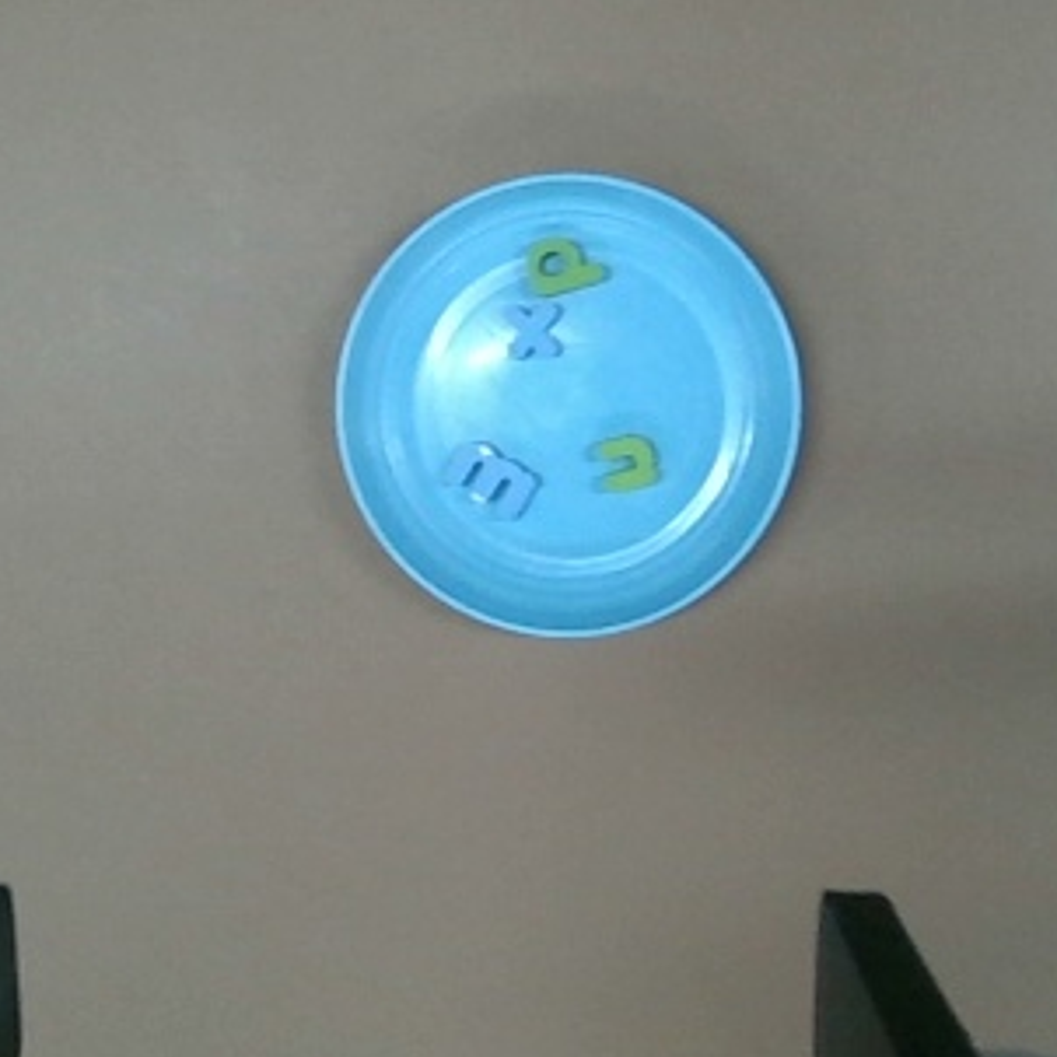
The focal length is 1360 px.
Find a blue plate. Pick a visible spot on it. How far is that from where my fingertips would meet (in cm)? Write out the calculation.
Where the fingertips would meet: at (416, 968), depth ≈ 16.4 cm
Blue plate: at (572, 369), depth ≈ 60.5 cm
Forward = object depth - fingertip depth = 60.5 - 16.4 = 44.1 cm
Right of the fingertips ≈ 4.2 cm
Down from the fingertips ≈ -10.1 cm
Total distance = sqrt(forward^2 + right^2 + down^2) = sqrt(44.1^2 + 4.2^2 + (-10.1)^2) = 45.4 cm
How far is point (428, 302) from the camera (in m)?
0.601
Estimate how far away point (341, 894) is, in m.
0.637
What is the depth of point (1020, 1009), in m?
0.617
